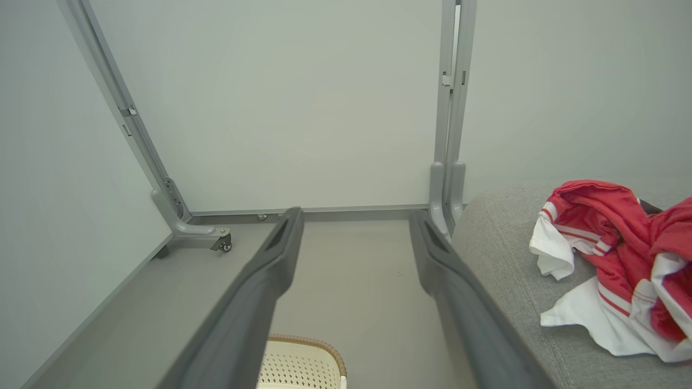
### What's the 3D distance pixel 403,172 to pixel 247,148? Use mm. A rough figure will do.
520 mm

### What's the 3D distance pixel 584,124 to pixel 97,58? Use mm. A rough figure will do.
1372 mm

### What's the 3D distance pixel 403,228 to pixel 544,111? Use mm. A rough figure will do.
535 mm

### Tell me the distance from the viewpoint to pixel 247,148. Use mm. A rough figure will do.
882 mm

### Could you estimate how far pixel 97,58 is from the camera? Use mm. A rough figure will do.
710 mm

### For my depth test, please say which of pixel 609,219 and pixel 403,228 is the farther object.
pixel 403,228

### distance camera pixel 584,124
Use mm. A rough figure will do.
721 mm

